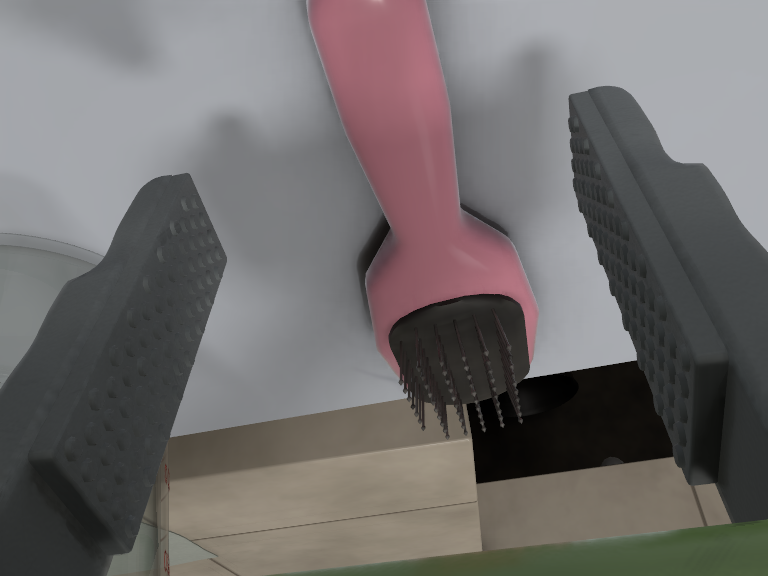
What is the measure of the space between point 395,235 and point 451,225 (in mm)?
18

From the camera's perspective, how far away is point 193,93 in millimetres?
189

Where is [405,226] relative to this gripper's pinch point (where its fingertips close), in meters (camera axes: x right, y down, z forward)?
(0.007, 0.005, 0.073)

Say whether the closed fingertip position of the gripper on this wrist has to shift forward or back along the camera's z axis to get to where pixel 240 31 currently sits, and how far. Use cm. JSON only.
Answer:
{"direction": "forward", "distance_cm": 3.0}

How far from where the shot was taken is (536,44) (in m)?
0.186

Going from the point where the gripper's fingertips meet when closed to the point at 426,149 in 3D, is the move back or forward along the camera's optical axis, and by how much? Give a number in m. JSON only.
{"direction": "forward", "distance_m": 0.046}

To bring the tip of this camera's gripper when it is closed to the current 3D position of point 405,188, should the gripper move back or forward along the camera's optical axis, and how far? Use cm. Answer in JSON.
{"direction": "forward", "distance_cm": 5.7}

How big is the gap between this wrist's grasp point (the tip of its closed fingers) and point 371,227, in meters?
0.100

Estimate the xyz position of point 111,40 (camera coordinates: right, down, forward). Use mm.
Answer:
(-67, -61, 173)

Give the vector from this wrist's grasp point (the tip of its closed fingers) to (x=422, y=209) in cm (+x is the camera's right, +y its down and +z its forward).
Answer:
(1.1, 0.1, 6.6)

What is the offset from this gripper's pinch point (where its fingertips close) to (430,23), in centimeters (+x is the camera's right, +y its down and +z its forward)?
(1.1, -3.7, 2.0)

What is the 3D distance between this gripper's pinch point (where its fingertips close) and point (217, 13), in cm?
6.3

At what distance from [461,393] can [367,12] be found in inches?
7.77

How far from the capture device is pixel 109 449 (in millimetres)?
95

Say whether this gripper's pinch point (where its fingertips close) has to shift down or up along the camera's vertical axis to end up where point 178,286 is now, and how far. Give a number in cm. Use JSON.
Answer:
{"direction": "down", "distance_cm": 2.4}

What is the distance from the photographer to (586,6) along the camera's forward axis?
0.583 ft

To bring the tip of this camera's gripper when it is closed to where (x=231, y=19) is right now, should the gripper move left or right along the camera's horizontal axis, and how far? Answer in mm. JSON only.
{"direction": "left", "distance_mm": 37}

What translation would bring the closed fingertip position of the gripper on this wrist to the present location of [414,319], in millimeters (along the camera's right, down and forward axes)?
(11, 36, 114)

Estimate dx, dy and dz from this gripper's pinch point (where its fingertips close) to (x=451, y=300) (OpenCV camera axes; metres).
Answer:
(0.024, 0.029, 0.110)
